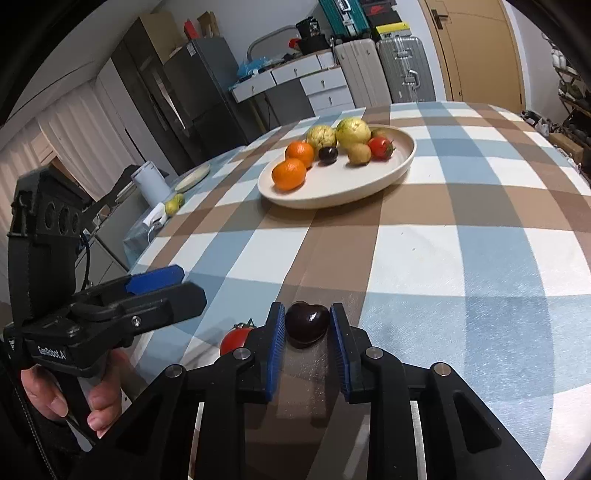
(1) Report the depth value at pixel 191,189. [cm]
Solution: I'd estimate 85.8 centimeters.
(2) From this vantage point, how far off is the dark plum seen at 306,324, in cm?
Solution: Estimated at 12.7 centimeters.
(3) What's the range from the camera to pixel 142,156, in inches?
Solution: About 102.9 inches from the camera.
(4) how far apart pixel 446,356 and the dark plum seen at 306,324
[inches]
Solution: Estimated: 3.3 inches.
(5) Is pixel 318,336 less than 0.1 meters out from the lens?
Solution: no
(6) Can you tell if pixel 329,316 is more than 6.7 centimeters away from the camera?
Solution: yes
